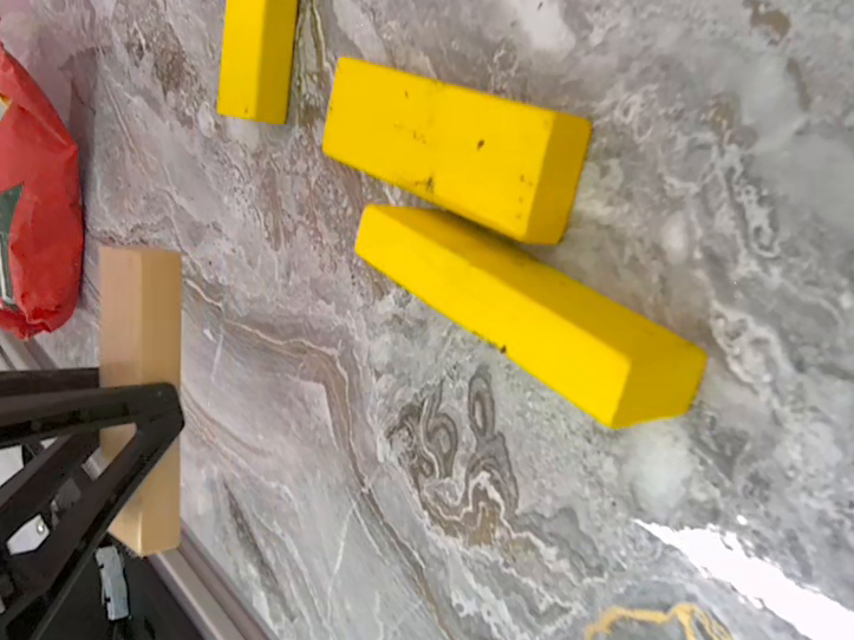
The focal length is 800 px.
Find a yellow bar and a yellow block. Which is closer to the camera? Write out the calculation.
Yellow bar: at (489, 157), depth ≈ 20.1 cm
Yellow block: at (615, 364), depth ≈ 15.7 cm
Compare the depths: 15.7 < 20.1
Closer: yellow block
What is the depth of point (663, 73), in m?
0.180
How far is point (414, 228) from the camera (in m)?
0.206
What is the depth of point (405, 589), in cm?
25.3
